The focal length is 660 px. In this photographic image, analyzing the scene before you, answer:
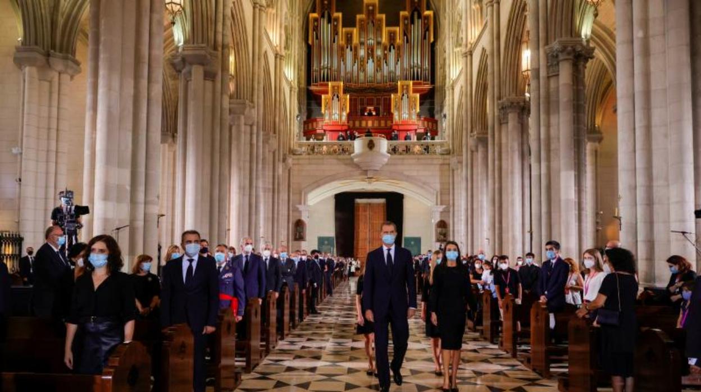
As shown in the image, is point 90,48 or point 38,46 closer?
point 90,48

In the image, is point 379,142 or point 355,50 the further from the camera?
point 355,50

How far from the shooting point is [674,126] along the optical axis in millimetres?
11172

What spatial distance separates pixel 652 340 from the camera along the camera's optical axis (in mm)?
5590

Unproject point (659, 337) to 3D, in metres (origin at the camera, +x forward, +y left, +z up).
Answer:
(5.43, -2.54, -1.17)

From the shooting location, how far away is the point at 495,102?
78.9 feet

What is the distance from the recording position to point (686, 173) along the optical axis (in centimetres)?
1099

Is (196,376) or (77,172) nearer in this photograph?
(196,376)

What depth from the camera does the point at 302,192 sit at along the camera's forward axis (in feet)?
130

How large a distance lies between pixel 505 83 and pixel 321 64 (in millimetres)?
22533

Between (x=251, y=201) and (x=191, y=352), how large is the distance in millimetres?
19604

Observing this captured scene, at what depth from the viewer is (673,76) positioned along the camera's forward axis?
11289 millimetres

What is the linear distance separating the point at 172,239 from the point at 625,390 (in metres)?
25.6

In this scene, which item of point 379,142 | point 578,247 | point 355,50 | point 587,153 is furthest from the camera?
point 355,50

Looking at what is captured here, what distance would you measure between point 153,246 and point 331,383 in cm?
621

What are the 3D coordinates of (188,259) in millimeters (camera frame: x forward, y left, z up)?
(6750, 1660, -653)

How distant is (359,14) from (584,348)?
40.1 metres

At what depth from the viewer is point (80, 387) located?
3.98 meters

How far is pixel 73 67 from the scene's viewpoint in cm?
1962

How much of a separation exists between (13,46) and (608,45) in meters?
21.9

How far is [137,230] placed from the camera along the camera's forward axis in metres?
12.8

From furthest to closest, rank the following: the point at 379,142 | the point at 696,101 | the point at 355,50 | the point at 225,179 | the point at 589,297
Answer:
1. the point at 355,50
2. the point at 379,142
3. the point at 225,179
4. the point at 696,101
5. the point at 589,297

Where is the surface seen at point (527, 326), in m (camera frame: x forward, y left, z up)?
(11.39, -3.05, -2.26)
